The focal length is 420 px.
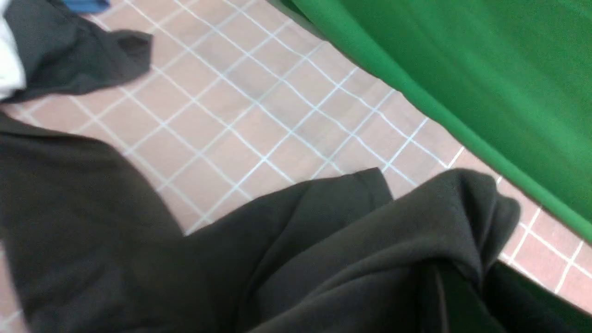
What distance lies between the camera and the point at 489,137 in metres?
0.418

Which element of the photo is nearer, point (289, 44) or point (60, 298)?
point (60, 298)

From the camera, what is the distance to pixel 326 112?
43.0 centimetres

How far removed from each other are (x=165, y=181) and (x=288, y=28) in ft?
0.723

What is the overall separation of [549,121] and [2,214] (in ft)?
1.522

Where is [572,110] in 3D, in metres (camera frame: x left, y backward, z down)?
(-0.222, -0.348, -0.053)

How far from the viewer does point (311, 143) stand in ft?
1.360

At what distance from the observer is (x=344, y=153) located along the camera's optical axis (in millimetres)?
413

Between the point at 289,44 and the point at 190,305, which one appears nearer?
the point at 190,305

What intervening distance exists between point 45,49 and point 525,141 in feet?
1.555

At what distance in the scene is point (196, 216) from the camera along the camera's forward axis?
37.3 centimetres

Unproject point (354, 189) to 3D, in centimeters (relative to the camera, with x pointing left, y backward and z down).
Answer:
(-4.7, -39.7, 1.4)

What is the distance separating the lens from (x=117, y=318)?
323 millimetres

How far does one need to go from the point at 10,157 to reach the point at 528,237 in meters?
0.468

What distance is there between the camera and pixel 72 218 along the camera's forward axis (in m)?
0.351

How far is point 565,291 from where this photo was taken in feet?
1.251

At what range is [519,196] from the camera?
416 millimetres

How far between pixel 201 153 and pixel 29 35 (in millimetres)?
208

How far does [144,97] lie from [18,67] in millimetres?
114

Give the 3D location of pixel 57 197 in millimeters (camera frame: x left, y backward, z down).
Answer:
(207, -354, 20)
